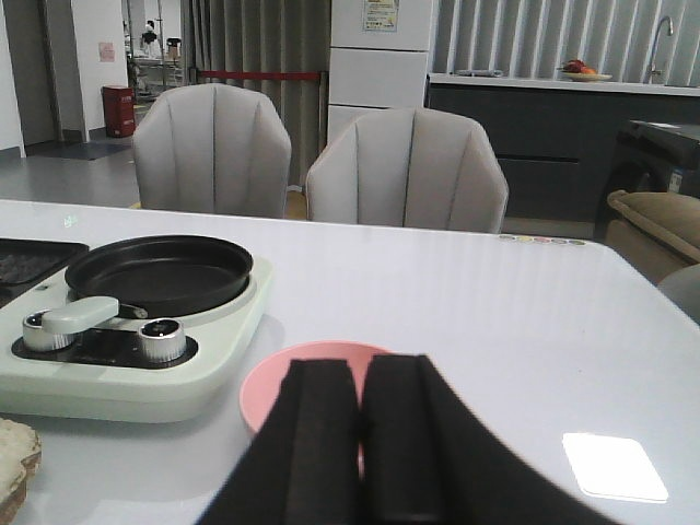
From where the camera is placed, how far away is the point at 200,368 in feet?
1.239

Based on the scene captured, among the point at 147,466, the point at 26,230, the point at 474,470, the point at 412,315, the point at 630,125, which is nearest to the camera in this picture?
the point at 474,470

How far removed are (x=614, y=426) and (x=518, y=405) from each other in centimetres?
7.3

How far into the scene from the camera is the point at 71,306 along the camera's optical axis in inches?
14.59

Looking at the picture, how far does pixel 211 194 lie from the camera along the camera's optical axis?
1.794 m

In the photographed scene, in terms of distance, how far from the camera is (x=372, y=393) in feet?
0.315

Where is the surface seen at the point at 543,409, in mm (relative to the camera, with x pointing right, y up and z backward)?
(162, -133, -450)

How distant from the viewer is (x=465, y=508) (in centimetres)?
6.7

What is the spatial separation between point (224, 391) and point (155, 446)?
0.076 metres

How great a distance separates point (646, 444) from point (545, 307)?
0.239 metres

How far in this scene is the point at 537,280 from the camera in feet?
2.359

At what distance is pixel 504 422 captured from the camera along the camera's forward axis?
1.412 feet

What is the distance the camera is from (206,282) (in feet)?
1.711

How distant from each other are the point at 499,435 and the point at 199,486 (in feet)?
0.726

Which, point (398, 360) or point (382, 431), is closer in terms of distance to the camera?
point (382, 431)

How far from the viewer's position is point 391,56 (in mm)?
3014

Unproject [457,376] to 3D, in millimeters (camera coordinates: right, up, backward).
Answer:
(100, -115, -488)

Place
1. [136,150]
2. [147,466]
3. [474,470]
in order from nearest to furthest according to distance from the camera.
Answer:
[474,470] < [147,466] < [136,150]

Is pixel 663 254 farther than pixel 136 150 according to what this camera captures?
No

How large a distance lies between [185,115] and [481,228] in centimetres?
103.1

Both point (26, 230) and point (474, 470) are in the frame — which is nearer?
point (474, 470)

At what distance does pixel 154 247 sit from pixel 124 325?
15.4 centimetres

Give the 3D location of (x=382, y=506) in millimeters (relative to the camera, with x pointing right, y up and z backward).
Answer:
(5, -34, -72)
